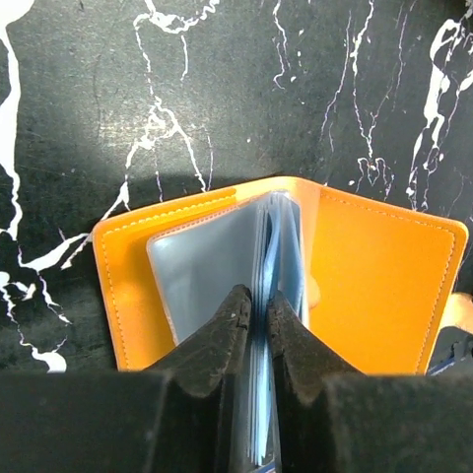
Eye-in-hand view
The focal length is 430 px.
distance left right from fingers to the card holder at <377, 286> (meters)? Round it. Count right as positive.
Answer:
+0.05
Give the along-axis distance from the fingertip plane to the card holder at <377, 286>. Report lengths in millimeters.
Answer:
15
